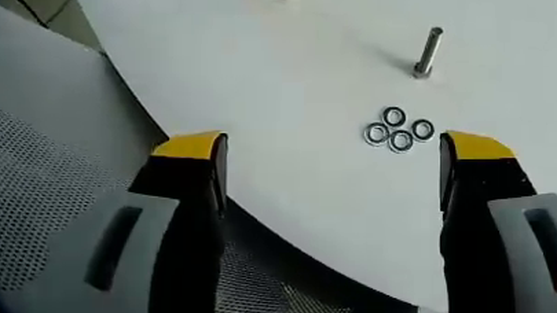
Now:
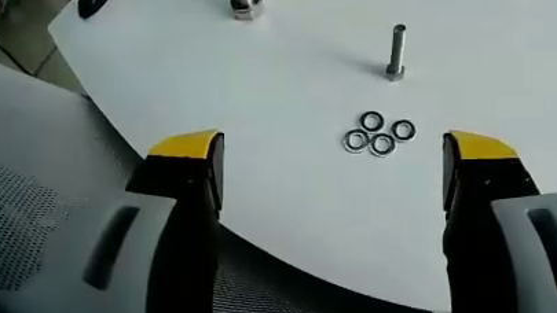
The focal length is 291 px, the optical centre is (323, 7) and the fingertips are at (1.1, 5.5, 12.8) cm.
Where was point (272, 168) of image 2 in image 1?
[290, 152]
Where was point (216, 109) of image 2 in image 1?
[239, 86]
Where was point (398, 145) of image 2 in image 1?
[416, 144]
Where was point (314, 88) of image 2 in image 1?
[340, 77]
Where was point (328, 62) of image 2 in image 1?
[355, 52]
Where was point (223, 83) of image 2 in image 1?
[249, 60]
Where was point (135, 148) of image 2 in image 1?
[150, 114]
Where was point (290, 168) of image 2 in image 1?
[308, 154]
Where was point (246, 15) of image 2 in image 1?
out of view
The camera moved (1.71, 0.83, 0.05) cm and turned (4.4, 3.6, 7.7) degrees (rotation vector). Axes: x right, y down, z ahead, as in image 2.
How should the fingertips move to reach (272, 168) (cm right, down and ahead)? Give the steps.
Match in image 1: (290, 152)
Lens distortion: too large to triangulate
Estimated depth: about 19.5 cm
Right of the camera: about -3.8 cm
Down from the camera: about 12.3 cm
Offset = (right, down, depth) - fingertips = (-3.8, 12.3, 19.5) - (1.1, 5.5, 12.8) = (-4.9, 6.8, 6.7) cm
Between the fingers? no
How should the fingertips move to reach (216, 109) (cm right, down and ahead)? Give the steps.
Match in image 1: (239, 86)
Lens distortion: too large to triangulate
Estimated depth: about 23.7 cm
Right of the camera: about -9.6 cm
Down from the camera: about 9.1 cm
Offset = (right, down, depth) - fingertips = (-9.6, 9.1, 23.7) - (1.1, 5.5, 12.8) = (-10.7, 3.6, 10.9) cm
Between the fingers? no
